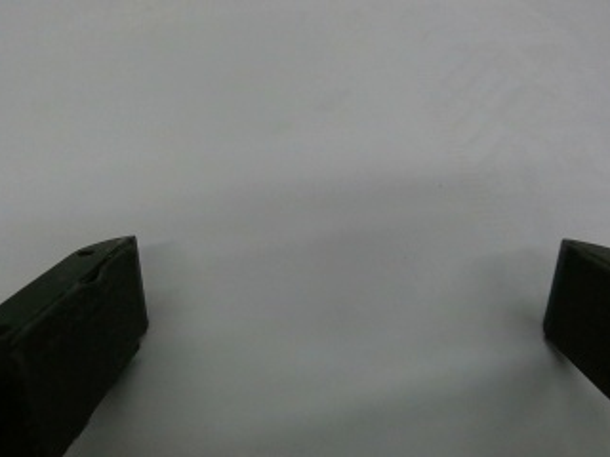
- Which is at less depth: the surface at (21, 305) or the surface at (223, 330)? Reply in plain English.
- Of the surface at (21, 305) and the surface at (223, 330), the one in front from the camera's view is the surface at (21, 305).
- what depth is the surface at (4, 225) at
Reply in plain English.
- The photo places the surface at (4, 225) at a depth of 119 mm.
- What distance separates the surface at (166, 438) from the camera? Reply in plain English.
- The distance between the lens and the surface at (166, 438) is 95 mm.
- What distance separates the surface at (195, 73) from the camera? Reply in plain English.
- Seen from the camera, the surface at (195, 73) lies at a depth of 144 mm.
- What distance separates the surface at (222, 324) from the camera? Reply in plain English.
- The photo places the surface at (222, 324) at a depth of 106 mm.
